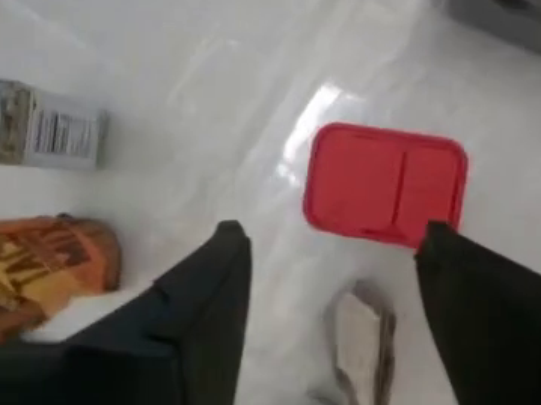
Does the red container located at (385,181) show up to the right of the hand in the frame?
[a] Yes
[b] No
[a] Yes

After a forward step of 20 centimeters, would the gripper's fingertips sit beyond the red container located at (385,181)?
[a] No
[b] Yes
[b] Yes

